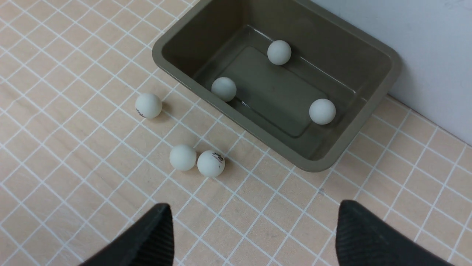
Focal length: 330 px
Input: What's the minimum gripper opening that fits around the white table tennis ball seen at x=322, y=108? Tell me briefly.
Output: The white table tennis ball seen at x=322, y=108: about 4.0 centimeters.
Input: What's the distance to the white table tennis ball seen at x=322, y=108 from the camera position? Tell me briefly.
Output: Around 51.3 centimeters.
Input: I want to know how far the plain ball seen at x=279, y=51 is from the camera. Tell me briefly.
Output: Approximately 55.2 centimeters.
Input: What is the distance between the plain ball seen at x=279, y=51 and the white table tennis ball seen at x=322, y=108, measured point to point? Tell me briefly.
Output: approx 12.2 centimeters
